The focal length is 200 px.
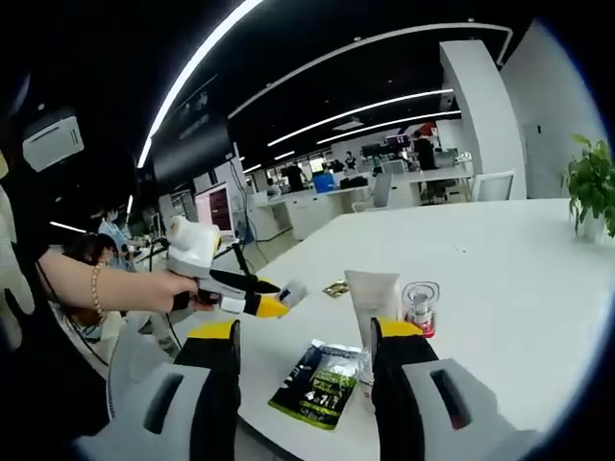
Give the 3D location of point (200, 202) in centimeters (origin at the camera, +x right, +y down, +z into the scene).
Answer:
(-52.0, -14.6, 91.5)

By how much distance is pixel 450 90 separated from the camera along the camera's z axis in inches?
117.04

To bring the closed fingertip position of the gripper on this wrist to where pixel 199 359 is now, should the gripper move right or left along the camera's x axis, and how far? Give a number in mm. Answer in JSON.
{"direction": "left", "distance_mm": 55}

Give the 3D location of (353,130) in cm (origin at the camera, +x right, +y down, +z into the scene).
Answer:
(136.0, -284.9, 510.7)

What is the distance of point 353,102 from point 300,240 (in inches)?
133.76

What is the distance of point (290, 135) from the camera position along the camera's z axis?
509.2 cm

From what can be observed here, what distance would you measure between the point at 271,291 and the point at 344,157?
18.229 feet

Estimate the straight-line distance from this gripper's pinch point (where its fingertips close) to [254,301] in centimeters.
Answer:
16.3

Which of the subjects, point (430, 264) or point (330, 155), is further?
point (330, 155)

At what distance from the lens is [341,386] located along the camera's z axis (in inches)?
9.31

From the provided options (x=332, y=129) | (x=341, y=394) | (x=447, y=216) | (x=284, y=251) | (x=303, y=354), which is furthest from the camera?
(x=332, y=129)

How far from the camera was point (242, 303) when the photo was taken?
0.25m

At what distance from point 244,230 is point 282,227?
31.78 inches

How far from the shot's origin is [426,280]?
0.42 m

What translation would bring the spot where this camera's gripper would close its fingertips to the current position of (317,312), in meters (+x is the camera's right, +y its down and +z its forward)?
(0.019, 0.134, 0.320)

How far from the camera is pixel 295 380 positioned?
0.881 ft

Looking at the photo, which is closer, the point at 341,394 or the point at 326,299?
the point at 341,394

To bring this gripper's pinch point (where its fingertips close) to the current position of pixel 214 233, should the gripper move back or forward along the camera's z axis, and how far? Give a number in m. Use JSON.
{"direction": "forward", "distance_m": 0.129}

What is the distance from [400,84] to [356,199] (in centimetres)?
292.0

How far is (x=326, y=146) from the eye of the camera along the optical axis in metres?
5.35

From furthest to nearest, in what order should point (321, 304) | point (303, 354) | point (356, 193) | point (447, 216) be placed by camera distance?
point (356, 193) > point (447, 216) > point (321, 304) > point (303, 354)

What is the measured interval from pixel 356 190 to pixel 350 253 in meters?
2.26

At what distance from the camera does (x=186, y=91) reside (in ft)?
7.13

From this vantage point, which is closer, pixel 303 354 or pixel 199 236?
pixel 199 236

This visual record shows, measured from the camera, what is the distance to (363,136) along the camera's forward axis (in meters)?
5.10

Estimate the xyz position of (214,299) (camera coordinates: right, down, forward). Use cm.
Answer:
(-12.3, 9.3, 24.9)

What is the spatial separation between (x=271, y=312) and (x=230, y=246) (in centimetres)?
54.6
